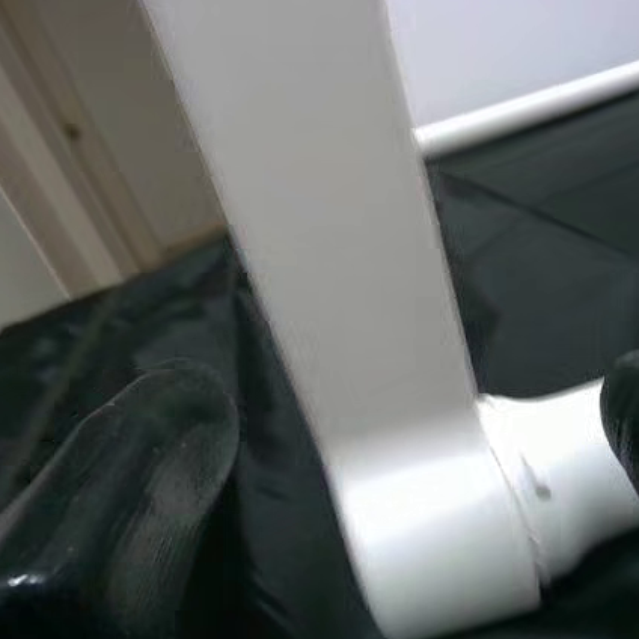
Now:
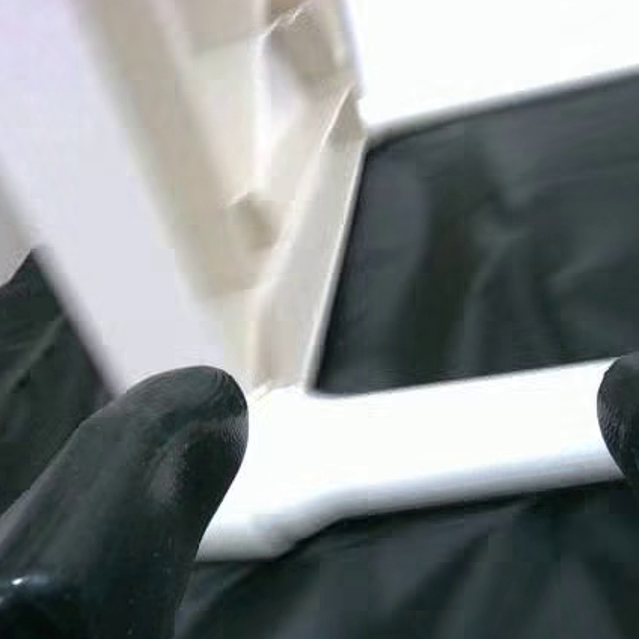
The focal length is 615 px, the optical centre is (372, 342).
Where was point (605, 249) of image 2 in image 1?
out of view
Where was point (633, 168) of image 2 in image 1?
out of view
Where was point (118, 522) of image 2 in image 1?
on the gripper
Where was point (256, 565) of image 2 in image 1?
[511, 624]
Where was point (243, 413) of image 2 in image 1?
on the gripper
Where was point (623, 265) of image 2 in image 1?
out of view
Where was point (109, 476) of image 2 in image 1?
on the gripper
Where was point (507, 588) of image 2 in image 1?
out of view
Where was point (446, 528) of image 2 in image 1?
out of view
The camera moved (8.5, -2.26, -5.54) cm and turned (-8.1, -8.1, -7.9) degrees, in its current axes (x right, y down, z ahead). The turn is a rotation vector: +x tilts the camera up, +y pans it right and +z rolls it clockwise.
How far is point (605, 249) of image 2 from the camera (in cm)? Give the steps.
In image 1: out of view, so can't triangulate
Estimated depth ≈ 32.2 cm
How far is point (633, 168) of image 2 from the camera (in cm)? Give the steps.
In image 1: out of view, so can't triangulate
Estimated depth ≈ 41.5 cm
